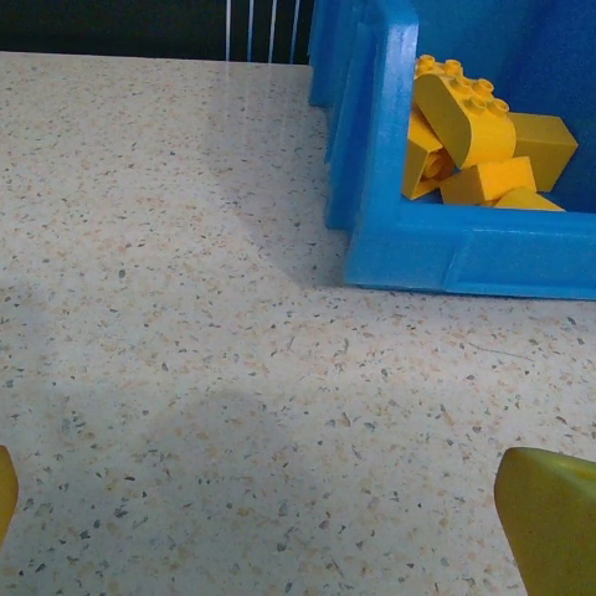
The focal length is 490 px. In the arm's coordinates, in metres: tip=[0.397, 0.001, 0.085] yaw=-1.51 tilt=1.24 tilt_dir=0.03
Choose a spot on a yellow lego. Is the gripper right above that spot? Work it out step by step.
Yellow lego: pixel (545, 139)
Spot straight below the gripper: (235, 577)
Error right in the image ≈ 0.163 m
Error up in the image ≈ 0.207 m
Image right, in the arm's axes = (cos(yaw), sin(yaw)) = (cos(-1.51), sin(-1.51)) = (0.061, -0.998)
Image up, in the arm's axes = (-sin(yaw), cos(yaw)) = (0.998, 0.061)
Move = error right · image right + error up · image up = 0.163 · (0.061, -0.998) + 0.207 · (0.998, 0.061) = (0.217, -0.150) m
Target = tip + move = (0.397, 0.001) + (0.217, -0.150) = (0.614, -0.149) m
Length of the move = √(0.217² + (-0.150)²) = 0.264 m
Lined up (within 0.02 m)? 0.264 ≥ 0.02, so no
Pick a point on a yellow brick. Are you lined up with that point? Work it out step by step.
Yellow brick: pixel (520, 198)
Spot straight below the gripper: (235, 577)
Error right in the image ≈ 0.126 m
Error up in the image ≈ 0.150 m
Image right, in the arm's axes = (cos(yaw), sin(yaw)) = (cos(-1.51), sin(-1.51)) = (0.061, -0.998)
Image up, in the arm's axes = (-sin(yaw), cos(yaw)) = (0.998, 0.061)
Move = error right · image right + error up · image up = 0.126 · (0.061, -0.998) + 0.150 · (0.998, 0.061) = (0.157, -0.117) m
Target = tip + move = (0.397, 0.001) + (0.157, -0.117) = (0.554, -0.116) m
Length of the move = √(0.157² + (-0.117)²) = 0.196 m
Lined up (within 0.02 m)? 0.196 ≥ 0.02, so no
